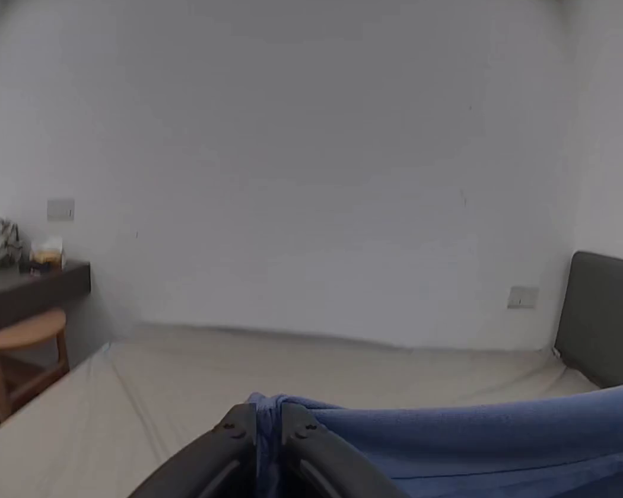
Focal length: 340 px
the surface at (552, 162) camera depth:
52.2 in
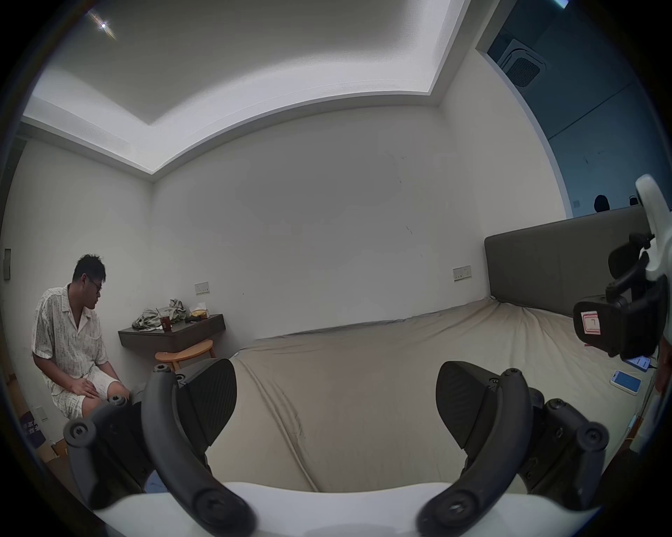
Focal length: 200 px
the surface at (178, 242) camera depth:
61.1 in
